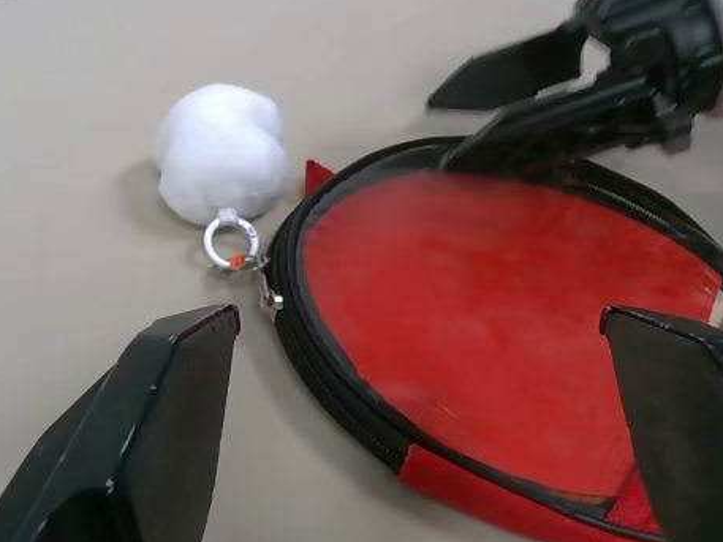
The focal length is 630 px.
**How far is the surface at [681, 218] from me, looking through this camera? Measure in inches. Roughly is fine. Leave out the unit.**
11

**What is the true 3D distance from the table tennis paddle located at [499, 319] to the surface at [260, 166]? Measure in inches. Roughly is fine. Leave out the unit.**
4

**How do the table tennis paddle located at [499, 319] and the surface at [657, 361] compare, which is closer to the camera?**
surface at [657, 361]

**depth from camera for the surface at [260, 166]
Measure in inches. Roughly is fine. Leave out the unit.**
10

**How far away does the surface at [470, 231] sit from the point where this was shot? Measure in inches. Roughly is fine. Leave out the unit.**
10

